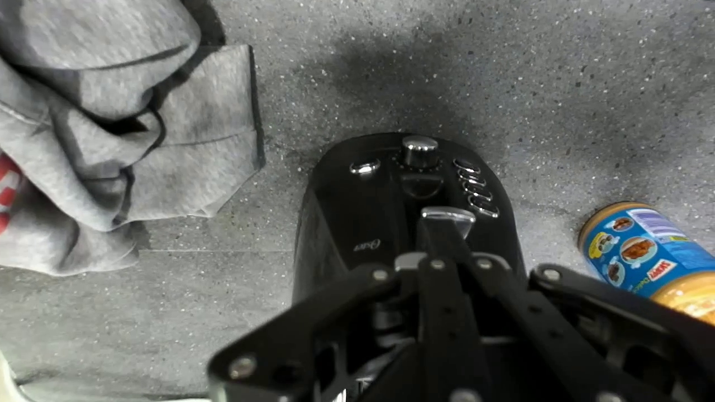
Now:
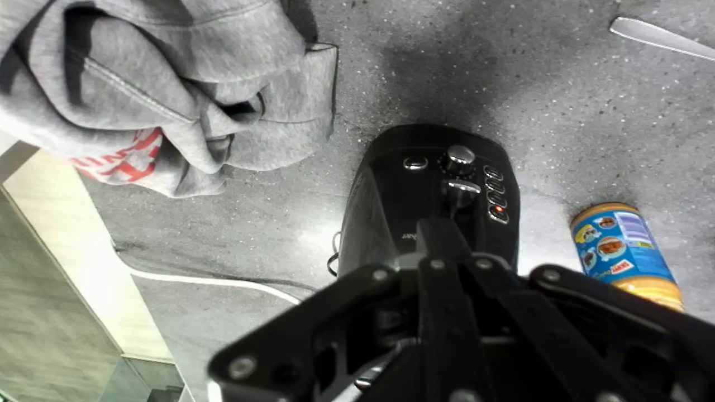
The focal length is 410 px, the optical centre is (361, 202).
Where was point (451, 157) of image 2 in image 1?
[408, 146]
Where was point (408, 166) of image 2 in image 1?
[355, 170]
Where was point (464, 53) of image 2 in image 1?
[402, 33]
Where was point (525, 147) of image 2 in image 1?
[500, 145]
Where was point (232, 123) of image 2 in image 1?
[107, 136]
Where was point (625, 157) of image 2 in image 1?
[619, 139]
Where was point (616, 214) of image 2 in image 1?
[630, 212]
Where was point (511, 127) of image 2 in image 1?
[478, 120]
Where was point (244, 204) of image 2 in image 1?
[173, 285]
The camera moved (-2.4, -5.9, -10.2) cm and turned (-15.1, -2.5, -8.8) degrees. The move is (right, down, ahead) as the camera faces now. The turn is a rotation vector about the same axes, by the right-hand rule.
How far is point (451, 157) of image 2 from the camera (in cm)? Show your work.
Same point in image 1: (408, 146)
Lens distortion: small
With the camera's turn undone = (408, 146) rotated by (15.1, 2.5, 8.8) degrees = (448, 39)
Disparity in y = 39 − 157 = -118 px
Pixels from centre = 39 − 202 = -163 px
Depth = (focal length × move down − pixels from centre × move ahead) / disparity = (410 × (-5.9) − (-163) × (-10.2)) / (-118) = (-2419 − 1662.6) / (-118) = -4081.6 / (-118) = 34.6 cm
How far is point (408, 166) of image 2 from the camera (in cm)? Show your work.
Same point in image 1: (355, 170)
Lens distortion: small
With the camera's turn undone = (355, 170) rotated by (15.1, 2.5, 8.8) degrees = (387, 58)
Disparity in y = 58 − 166 = -108 px
Pixels from centre = 58 − 202 = -144 px
Depth = (focal length × move down − pixels from centre × move ahead) / disparity = (410 × (-5.9) − (-144) × (-10.2)) / (-108) = (-2419 − 1468.8) / (-108) = -3887.8 / (-108) = 36.0 cm
